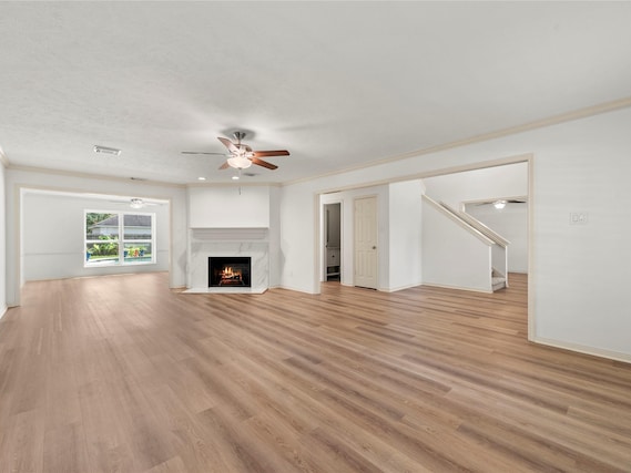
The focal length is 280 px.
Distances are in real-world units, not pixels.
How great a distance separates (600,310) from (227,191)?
21.4 feet

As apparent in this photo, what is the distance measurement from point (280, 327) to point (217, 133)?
2.64 meters

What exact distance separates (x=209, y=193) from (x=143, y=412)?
541 centimetres

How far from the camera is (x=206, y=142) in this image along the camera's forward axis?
12.5 feet

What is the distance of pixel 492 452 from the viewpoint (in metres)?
1.64

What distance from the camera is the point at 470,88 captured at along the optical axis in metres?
2.54

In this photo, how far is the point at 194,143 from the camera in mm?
3843

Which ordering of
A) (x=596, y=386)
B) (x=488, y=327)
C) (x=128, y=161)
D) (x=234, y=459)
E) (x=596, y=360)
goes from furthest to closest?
(x=128, y=161), (x=488, y=327), (x=596, y=360), (x=596, y=386), (x=234, y=459)

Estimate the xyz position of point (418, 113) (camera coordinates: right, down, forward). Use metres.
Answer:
(1.09, -1.31, 3.04)

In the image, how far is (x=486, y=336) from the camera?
3538 millimetres

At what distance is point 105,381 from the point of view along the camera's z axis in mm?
2413

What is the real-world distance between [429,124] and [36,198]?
10.4m

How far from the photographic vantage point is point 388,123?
10.8 feet

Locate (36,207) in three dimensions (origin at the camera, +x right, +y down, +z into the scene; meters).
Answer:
(-8.00, -0.83, 7.96)

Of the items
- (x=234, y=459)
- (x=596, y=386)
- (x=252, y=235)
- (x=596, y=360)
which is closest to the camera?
(x=234, y=459)

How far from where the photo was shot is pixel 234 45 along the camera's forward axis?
190 centimetres

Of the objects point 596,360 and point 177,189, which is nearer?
point 596,360

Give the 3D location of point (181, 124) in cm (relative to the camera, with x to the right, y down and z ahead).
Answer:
(-153, -127, 319)

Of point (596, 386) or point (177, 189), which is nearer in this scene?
point (596, 386)

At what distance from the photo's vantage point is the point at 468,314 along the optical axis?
452 cm

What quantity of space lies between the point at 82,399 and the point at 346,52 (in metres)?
3.25

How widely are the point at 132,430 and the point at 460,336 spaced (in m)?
3.43

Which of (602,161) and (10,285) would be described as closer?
(602,161)
